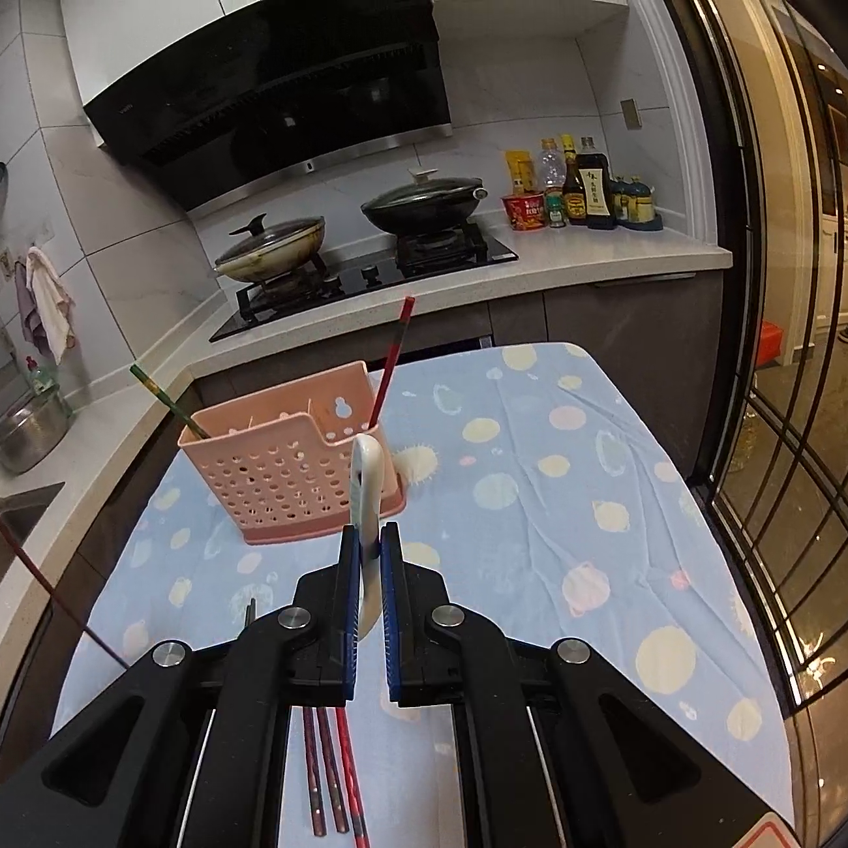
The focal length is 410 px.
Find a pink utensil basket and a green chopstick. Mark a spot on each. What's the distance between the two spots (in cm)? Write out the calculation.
Pink utensil basket: pixel (276, 466), depth ≈ 35.6 cm
Green chopstick: pixel (134, 369), depth ≈ 33.9 cm
Gap across the image ≈ 17.0 cm
Depth gap = 35.6 − 33.9 = 1.7 cm
Total distance = √(gap across the image² + depth gap²) = √(17.0² + 1.7²) = 17.1 cm
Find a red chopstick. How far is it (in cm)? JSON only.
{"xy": [409, 301], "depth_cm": 29.2}
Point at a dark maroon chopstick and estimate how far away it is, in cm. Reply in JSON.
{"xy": [308, 719], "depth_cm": 25.1}
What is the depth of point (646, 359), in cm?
78.1
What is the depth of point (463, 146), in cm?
99.3
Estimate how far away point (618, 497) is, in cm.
33.0
